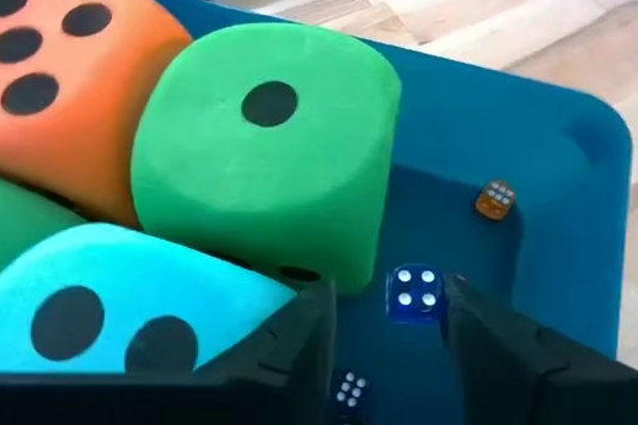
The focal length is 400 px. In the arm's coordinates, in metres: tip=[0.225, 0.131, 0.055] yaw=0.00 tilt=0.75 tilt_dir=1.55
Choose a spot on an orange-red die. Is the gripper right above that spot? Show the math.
Orange-red die: pixel (42, 80)
Where the gripper would land: (390, 288)
Error right in the image ≈ -0.108 m
Error up in the image ≈ 0.063 m
Image right, in the arm's axes = (cos(yaw), sin(yaw)) = (cos(0.00), sin(0.00)) = (1.000, 0.000)
Image up, in the arm's axes = (-sin(yaw), cos(yaw)) = (0.000, 1.000)
Move = error right · image right + error up · image up = -0.108 · (1.000, 0.000) + 0.063 · (0.000, 1.000) = (-0.108, 0.063) m
Target = tip + move = (0.225, 0.131) + (-0.108, 0.063) = (0.117, 0.194) m
Distance to move = √((-0.108)² + 0.063²) = 0.125 m
Lined up (within 0.02 m)? 0.125 ≥ 0.02, so no
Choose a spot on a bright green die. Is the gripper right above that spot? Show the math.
Bright green die: pixel (264, 155)
Where the gripper would land: (390, 288)
Error right in the image ≈ -0.036 m
Error up in the image ≈ 0.036 m
Image right, in the arm's axes = (cos(yaw), sin(yaw)) = (cos(0.00), sin(0.00)) = (1.000, 0.000)
Image up, in the arm's axes = (-sin(yaw), cos(yaw)) = (0.000, 1.000)
Move = error right · image right + error up · image up = -0.036 · (1.000, 0.000) + 0.036 · (0.000, 1.000) = (-0.036, 0.036) m
Target = tip + move = (0.225, 0.131) + (-0.036, 0.036) = (0.189, 0.167) m
Distance to move = √((-0.036)² + 0.036²) = 0.051 m
Lined up (within 0.02 m)? 0.051 ≥ 0.02, so no
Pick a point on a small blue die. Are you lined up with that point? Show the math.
Small blue die: pixel (416, 294)
Where the gripper would land: (390, 288)
Error right in the image ≈ 0.006 m
Error up in the image ≈ -0.003 m
Image right, in the arm's axes = (cos(yaw), sin(yaw)) = (cos(0.00), sin(0.00)) = (1.000, 0.000)
Image up, in the arm's axes = (-sin(yaw), cos(yaw)) = (0.000, 1.000)
Move = error right · image right + error up · image up = 0.006 · (1.000, 0.000) + (-0.003) · (0.000, 1.000) = (0.006, -0.003) m
Target = tip + move = (0.225, 0.131) + (0.006, -0.003) = (0.231, 0.128) m
Distance to move = √(0.006² + (-0.003)²) = 0.007 m
Lined up (within 0.02 m)? 0.007 < 0.02, so yes
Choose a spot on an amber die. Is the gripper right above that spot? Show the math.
Amber die: pixel (496, 199)
Where the gripper would land: (390, 288)
Error right in the image ≈ 0.056 m
Error up in the image ≈ 0.055 m
Image right, in the arm's axes = (cos(yaw), sin(yaw)) = (cos(0.00), sin(0.00)) = (1.000, 0.000)
Image up, in the arm's axes = (-sin(yaw), cos(yaw)) = (0.000, 1.000)
Move = error right · image right + error up · image up = 0.056 · (1.000, 0.000) + 0.055 · (0.000, 1.000) = (0.056, 0.055) m
Target = tip + move = (0.225, 0.131) + (0.056, 0.055) = (0.281, 0.186) m
Distance to move = √(0.056² + 0.055²) = 0.078 m
Lined up (within 0.02 m)? 0.078 ≥ 0.02, so no
